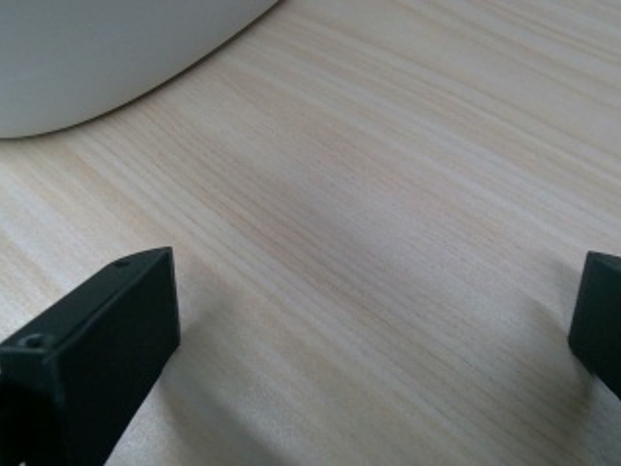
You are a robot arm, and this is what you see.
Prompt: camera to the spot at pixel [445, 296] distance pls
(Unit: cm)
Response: 10.7

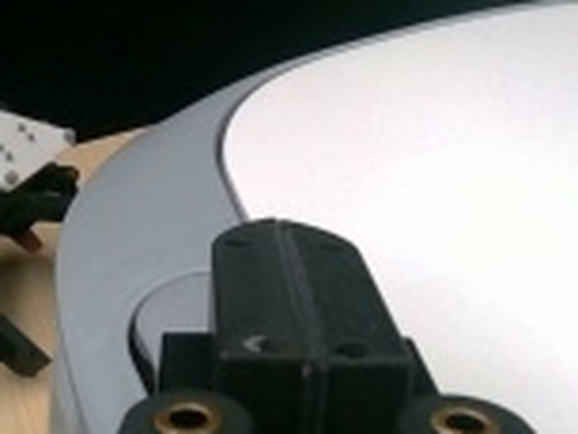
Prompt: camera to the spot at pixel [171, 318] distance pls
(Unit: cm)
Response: 11.3

